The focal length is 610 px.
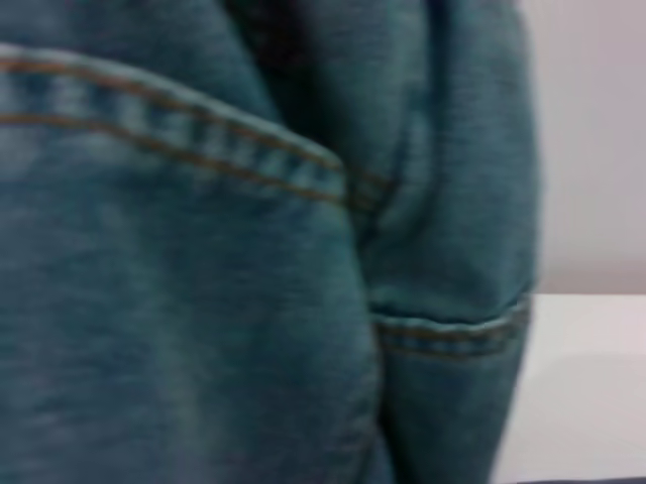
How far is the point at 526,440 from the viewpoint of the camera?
0.272 meters

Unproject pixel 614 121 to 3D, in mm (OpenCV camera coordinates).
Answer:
(157, -68, 340)

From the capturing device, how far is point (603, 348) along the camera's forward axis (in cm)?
32.0

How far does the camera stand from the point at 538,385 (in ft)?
1.002

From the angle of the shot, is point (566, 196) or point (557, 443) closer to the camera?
point (557, 443)

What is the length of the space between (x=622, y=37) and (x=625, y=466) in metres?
0.212

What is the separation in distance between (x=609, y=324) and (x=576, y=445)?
0.332ft

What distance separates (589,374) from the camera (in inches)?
11.94

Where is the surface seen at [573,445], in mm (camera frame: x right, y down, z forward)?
(104, 86, 262)

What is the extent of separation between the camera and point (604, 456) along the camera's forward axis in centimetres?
25.2

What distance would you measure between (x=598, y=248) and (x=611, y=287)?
2.8cm

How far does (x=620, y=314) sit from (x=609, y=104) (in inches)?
4.60

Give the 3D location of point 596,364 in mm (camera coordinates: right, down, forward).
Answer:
(134, 61, 310)

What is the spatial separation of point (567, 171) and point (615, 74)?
0.203ft

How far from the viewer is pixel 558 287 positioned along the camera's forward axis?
0.405 meters

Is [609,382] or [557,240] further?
[557,240]

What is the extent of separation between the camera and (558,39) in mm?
336

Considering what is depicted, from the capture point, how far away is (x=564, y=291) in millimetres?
404

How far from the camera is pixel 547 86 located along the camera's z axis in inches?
13.77

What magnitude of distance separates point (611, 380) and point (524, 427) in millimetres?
51
